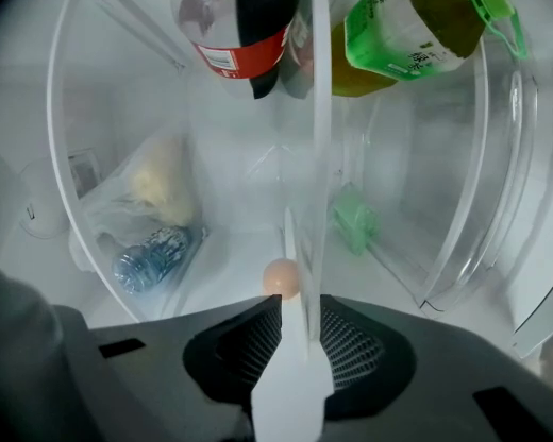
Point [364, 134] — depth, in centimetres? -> ~30.5 cm.
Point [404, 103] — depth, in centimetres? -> ~25.8 cm.
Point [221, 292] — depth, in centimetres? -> ~24.0 cm.
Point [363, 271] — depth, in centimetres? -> ~25.1 cm.
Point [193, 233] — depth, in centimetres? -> ~34.2 cm.
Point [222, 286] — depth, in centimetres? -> ~25.1 cm.
